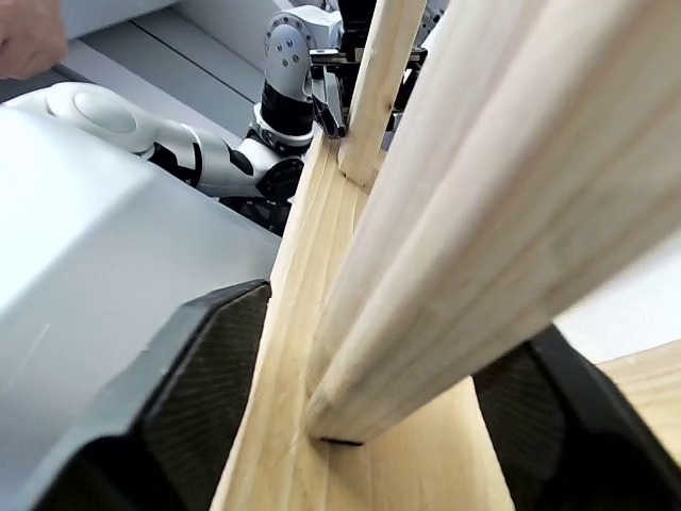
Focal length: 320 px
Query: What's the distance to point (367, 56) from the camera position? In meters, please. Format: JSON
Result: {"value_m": 0.211}
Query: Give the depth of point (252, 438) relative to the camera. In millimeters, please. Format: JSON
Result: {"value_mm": 85}
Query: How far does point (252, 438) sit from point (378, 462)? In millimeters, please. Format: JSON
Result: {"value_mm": 38}
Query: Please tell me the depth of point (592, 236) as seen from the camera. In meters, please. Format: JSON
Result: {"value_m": 0.053}
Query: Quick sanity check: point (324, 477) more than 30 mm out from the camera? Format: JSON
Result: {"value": true}
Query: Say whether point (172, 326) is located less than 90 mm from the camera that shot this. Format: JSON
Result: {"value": true}
